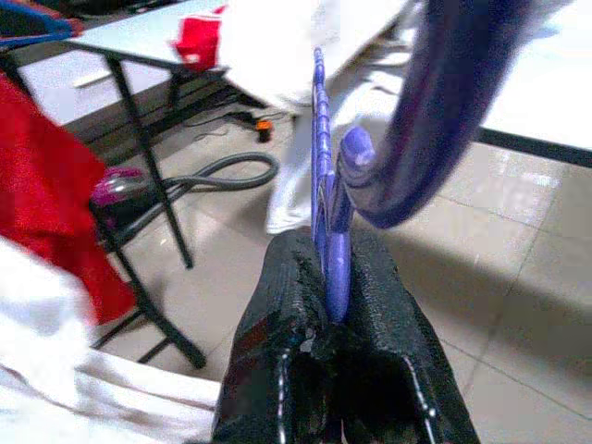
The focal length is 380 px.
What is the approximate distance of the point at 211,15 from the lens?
20.42 inches

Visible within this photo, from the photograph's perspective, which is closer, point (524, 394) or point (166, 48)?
point (166, 48)

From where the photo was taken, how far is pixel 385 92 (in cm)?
37.0

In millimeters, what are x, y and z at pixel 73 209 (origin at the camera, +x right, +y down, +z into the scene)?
(-371, -14, 624)

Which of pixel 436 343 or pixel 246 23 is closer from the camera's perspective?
pixel 436 343

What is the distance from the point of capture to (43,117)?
20.92 inches

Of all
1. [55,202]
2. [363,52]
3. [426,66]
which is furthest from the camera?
[55,202]

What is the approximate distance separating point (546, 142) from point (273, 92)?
0.250 meters

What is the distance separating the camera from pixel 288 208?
0.513m

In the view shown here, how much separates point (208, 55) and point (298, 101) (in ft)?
0.657

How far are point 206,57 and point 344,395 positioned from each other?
19.80 inches

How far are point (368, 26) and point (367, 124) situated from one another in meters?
0.087

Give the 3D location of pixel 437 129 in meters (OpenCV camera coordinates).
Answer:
(0.023, -0.014, 0.060)

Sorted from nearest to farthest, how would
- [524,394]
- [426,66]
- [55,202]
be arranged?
1. [426,66]
2. [55,202]
3. [524,394]

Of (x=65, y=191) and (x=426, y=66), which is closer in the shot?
(x=426, y=66)

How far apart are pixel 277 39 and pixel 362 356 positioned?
0.409 m

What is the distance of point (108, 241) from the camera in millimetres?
781

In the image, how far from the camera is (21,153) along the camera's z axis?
20.84 inches

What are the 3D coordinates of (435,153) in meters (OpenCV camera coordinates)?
(0.022, -0.010, 0.060)

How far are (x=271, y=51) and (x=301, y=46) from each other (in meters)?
0.036

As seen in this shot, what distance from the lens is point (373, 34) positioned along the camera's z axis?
1.091 feet

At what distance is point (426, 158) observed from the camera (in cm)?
6.0

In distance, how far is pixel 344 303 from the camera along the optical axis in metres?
0.066
